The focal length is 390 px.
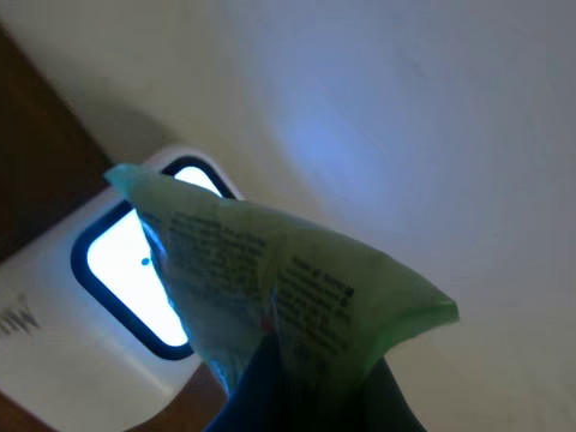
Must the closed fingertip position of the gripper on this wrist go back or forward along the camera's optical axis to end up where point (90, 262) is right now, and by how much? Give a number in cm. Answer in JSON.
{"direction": "forward", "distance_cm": 7.0}

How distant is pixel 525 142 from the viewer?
20.0cm

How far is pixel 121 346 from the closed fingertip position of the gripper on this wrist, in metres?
0.10

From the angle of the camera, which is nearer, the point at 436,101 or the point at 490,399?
the point at 436,101

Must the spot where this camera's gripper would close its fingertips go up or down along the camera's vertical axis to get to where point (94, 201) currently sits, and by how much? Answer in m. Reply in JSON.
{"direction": "up", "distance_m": 0.041}

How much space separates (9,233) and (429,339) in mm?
269

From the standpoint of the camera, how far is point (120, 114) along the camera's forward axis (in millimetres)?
260

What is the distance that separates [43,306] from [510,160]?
9.13 inches

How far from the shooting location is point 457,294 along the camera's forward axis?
25.5cm

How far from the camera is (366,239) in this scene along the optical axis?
10.02 inches

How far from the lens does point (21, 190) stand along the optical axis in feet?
0.73

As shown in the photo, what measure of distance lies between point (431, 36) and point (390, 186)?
85 millimetres

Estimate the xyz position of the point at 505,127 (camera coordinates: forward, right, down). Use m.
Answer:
(0.200, 0.116, -0.047)

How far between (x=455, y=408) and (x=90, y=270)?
0.29 meters

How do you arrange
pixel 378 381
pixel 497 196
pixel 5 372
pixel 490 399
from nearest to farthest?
pixel 378 381 < pixel 5 372 < pixel 497 196 < pixel 490 399

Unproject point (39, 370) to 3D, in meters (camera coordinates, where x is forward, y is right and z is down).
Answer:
(0.169, -0.104, 0.065)

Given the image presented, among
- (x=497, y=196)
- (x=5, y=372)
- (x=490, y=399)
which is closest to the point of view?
(x=5, y=372)

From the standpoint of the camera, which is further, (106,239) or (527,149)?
(527,149)

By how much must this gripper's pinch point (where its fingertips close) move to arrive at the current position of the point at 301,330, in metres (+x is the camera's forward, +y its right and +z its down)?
(-0.017, -0.003, -0.012)

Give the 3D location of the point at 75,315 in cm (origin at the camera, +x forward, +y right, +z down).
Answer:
(15.8, -8.4, 3.9)

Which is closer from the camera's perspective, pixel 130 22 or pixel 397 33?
pixel 397 33

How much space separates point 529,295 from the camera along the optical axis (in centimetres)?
24.1

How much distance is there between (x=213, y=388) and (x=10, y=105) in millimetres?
218

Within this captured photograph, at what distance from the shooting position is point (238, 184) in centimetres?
26.1

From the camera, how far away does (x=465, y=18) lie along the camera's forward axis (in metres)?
0.18

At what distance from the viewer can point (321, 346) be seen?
0.243ft

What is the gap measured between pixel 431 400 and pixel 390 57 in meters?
0.26
